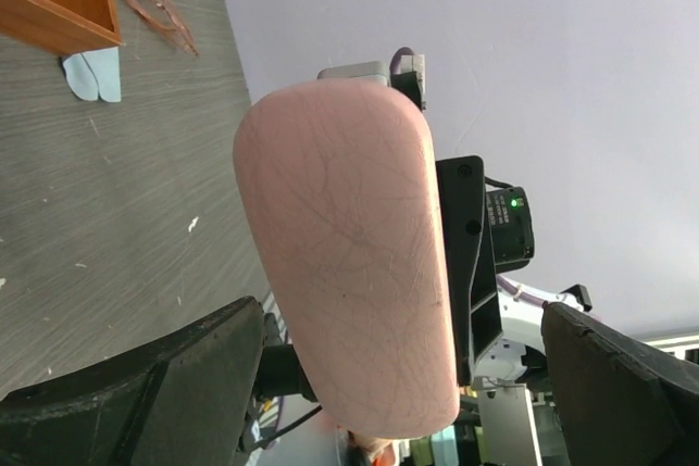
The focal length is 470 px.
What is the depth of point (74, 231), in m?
0.33
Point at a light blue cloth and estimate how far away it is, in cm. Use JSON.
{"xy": [92, 66], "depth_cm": 36.4}
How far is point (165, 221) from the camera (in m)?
0.45
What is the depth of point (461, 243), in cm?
23.7
